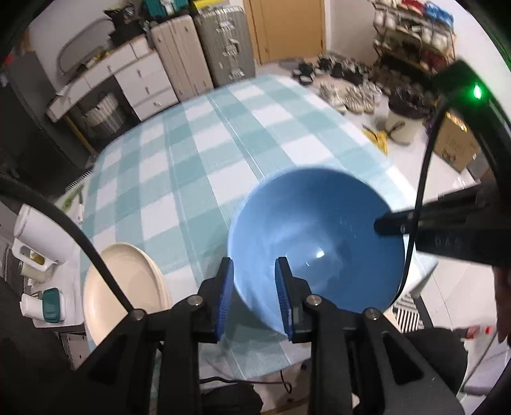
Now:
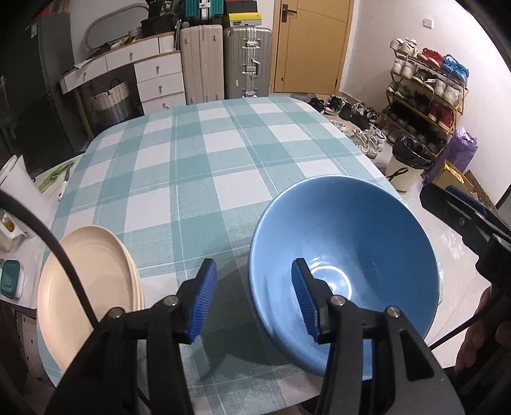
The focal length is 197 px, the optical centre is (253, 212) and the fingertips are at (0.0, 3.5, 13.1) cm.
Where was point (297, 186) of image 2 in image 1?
[269, 180]
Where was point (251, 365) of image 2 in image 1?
[257, 330]
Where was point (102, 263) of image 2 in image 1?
[131, 271]
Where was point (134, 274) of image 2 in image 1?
[157, 275]
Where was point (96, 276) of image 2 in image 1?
[129, 283]
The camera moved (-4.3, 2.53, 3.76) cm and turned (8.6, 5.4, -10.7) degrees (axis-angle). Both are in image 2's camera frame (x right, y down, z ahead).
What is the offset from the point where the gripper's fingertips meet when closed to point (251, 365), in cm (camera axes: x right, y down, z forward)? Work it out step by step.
Match in image 1: (257, 330)
Lens distortion: too large to triangulate
Depth by eye ≈ 15.4 cm
Right of the camera ≈ -0.2 cm
Down from the camera ≈ 15.5 cm
From the fingertips = (right, down, depth) - fingertips = (-0.2, 15.5, 15.4) - (0.0, 3.5, 13.1) = (-0.2, 12.0, 2.3) cm
Would the fingertips close on that exact spot? no
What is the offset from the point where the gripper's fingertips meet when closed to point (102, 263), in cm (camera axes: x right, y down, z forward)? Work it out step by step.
Match in image 1: (131, 271)
Lens distortion: too large to triangulate
Depth by eye ≈ 19.1 cm
Right of the camera ≈ -19.6 cm
Down from the camera ≈ 6.6 cm
From the fingertips = (right, down, depth) - fingertips = (-19.6, 6.6, 19.1) - (0.0, 3.5, 13.1) = (-19.6, 3.1, 6.0) cm
Would the fingertips close on that exact spot? no
